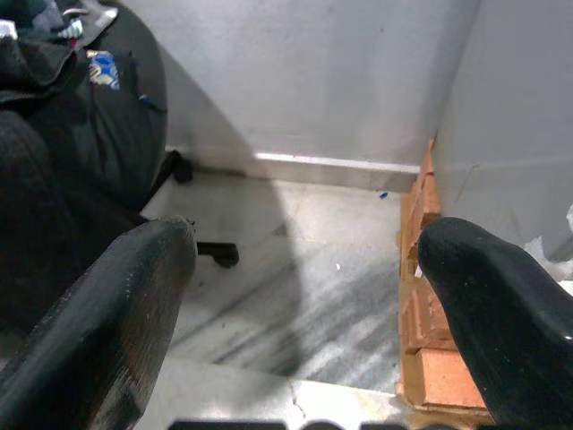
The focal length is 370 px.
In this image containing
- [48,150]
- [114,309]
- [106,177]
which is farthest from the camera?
[106,177]

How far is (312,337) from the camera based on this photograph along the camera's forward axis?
0.772 metres

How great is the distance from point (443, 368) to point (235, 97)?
0.684 metres

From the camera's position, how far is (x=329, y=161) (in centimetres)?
90.5

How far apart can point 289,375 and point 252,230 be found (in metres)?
0.351

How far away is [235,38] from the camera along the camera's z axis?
0.691 meters

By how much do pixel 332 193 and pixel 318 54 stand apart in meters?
0.372

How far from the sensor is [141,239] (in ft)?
0.251

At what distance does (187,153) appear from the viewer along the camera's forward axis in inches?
38.40

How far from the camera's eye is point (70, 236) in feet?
1.198

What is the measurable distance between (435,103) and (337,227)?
35.7 cm

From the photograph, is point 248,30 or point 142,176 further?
point 248,30

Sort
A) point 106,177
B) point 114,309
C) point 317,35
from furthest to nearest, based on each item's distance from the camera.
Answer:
point 317,35 > point 106,177 > point 114,309

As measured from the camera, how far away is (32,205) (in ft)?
1.064

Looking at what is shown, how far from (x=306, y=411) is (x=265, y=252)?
356 millimetres

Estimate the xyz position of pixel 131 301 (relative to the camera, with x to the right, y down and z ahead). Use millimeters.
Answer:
(-27, 15, 63)

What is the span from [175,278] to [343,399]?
0.716 m

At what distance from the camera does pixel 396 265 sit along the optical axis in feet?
2.762

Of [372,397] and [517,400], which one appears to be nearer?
[517,400]

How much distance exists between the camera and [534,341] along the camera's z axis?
0.060m

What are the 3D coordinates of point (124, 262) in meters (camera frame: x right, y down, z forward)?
(-0.031, 0.009, 0.068)

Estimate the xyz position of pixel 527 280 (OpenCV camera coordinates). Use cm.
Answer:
(4.3, 1.2, 6.5)
